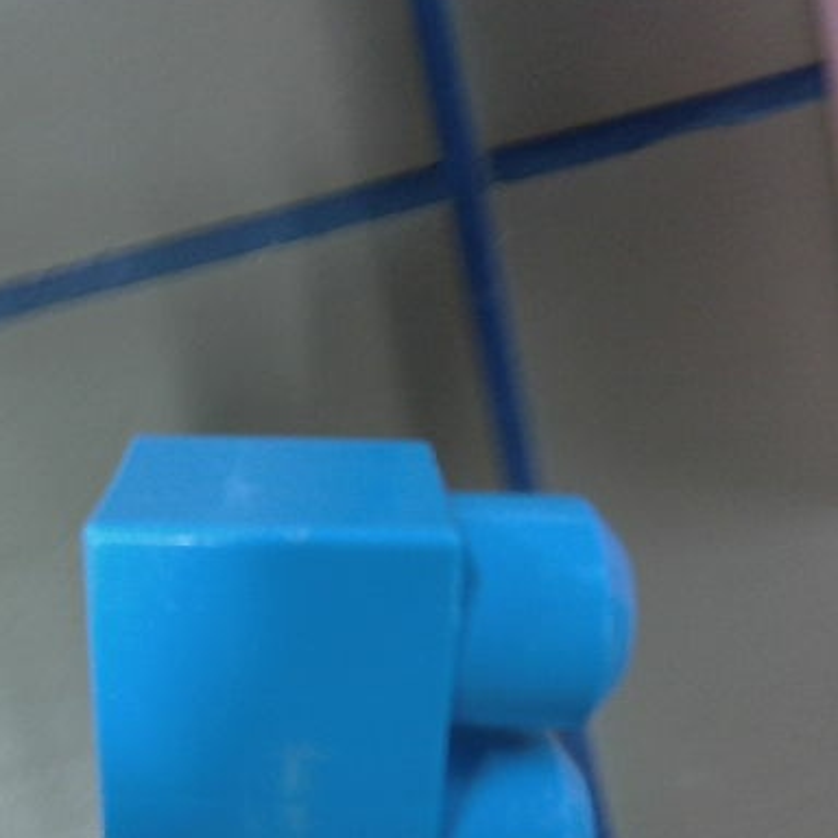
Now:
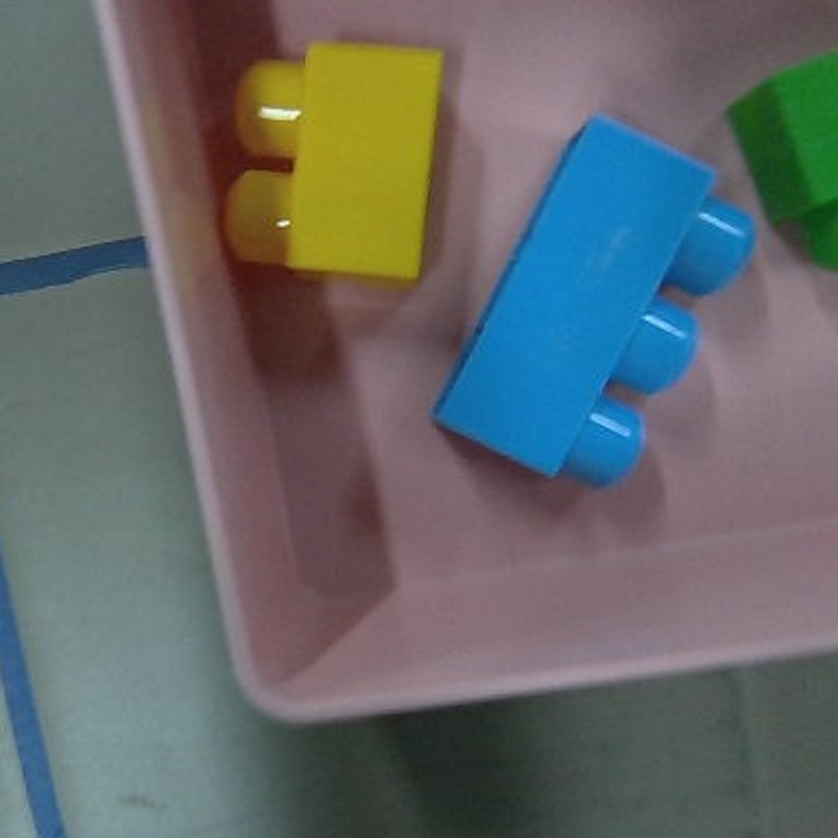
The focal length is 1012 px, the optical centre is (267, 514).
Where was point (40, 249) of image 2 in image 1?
[603, 111]
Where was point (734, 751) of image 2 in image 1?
out of view
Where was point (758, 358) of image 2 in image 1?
out of view
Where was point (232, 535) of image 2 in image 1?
out of view
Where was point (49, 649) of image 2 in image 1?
hidden
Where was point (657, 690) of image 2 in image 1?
out of view
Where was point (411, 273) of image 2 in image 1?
out of view
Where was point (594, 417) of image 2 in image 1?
out of view
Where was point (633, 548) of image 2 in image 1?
out of view
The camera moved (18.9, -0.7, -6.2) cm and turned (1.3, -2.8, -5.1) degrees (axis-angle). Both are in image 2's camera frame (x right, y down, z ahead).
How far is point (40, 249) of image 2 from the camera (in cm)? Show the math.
Match in image 1: (603, 111)
Lens distortion: small
Without the rotation = (603, 111) rotated by (-1.3, 2.8, 5.1) degrees = (690, 164)
Shift in x = 690 - 40 = 650 px
Pixels from centre = 690 - 267 = 423 px
Depth = (focal length · move right - pixels from centre · move ahead) / shift = (1012 · 18.9 - 423 · (-6.2)) / 650 = (19126.8 - (-2622.6)) / 650 = 21749.4 / 650 = 33.5 cm
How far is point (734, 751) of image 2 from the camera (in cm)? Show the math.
Match in image 1: out of view, so can't triangulate
Depth ≈ 33.5 cm
